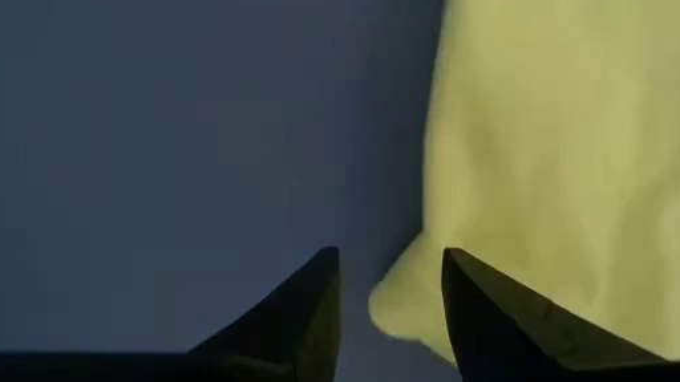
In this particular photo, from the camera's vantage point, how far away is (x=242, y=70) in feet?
0.524

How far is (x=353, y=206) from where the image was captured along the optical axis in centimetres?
17.0

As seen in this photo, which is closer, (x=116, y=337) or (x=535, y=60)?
(x=535, y=60)

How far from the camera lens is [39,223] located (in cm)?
18.4

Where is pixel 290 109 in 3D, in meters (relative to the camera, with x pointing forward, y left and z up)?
(0.162, 0.019, 0.031)

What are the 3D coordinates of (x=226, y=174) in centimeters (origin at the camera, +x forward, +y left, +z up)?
(17.1, 4.5, 0.7)

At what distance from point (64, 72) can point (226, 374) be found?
0.173 metres

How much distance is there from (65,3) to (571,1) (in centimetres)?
17.7

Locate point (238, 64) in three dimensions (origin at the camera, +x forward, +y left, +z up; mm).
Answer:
(159, 37, 47)

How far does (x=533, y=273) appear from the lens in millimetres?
160

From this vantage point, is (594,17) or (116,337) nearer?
(594,17)

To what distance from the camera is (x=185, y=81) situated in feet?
0.533

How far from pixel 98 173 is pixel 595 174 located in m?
0.191

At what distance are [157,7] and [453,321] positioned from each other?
0.478ft

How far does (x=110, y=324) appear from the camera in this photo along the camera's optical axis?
0.194 meters

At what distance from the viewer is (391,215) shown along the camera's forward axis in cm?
17.0

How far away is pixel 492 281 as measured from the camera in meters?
0.085

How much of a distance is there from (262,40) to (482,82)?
0.260 feet

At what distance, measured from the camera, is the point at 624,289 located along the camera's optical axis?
16.3 centimetres

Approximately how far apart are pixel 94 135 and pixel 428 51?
13.3 centimetres
